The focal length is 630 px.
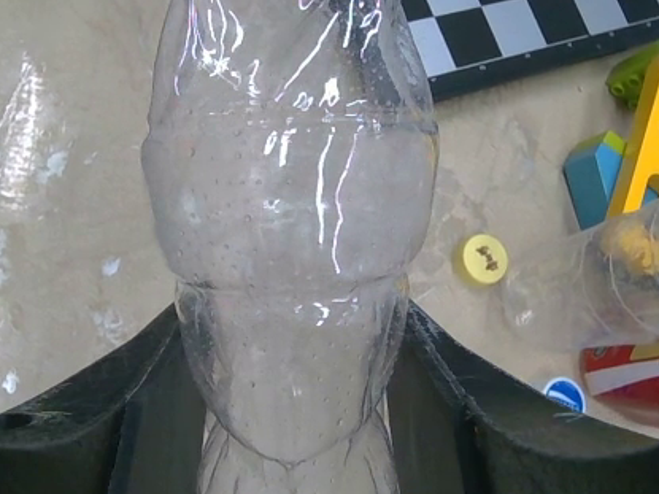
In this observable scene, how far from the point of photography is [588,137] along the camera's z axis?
0.418 metres

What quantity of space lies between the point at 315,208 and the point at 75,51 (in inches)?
11.22

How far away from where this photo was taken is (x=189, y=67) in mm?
96

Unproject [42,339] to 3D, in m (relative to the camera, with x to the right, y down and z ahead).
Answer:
(-0.137, 0.044, 0.291)

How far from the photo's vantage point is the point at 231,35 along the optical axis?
9.5 centimetres

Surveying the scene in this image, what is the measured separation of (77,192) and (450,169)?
0.213 metres

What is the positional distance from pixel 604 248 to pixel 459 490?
0.780 feet

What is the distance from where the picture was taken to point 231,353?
0.326 ft

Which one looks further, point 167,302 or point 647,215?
point 167,302

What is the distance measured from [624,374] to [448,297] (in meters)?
0.102

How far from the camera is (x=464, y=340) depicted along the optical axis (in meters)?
0.359

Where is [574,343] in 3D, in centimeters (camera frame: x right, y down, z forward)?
(12.8, 5.1, 33.2)

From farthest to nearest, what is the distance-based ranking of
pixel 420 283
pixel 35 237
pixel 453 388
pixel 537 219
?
pixel 537 219 → pixel 420 283 → pixel 35 237 → pixel 453 388

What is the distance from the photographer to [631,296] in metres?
0.273

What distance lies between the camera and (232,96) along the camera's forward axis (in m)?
0.093

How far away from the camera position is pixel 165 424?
0.319 ft

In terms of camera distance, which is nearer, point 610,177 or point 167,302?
point 167,302

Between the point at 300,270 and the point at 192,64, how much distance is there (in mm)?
36

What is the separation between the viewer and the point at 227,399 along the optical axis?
102mm

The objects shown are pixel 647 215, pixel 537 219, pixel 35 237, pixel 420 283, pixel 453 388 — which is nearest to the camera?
pixel 453 388

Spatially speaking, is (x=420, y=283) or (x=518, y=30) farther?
(x=518, y=30)

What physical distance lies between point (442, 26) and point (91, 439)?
358mm

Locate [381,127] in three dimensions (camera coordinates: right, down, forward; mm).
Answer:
(8, -18, 97)
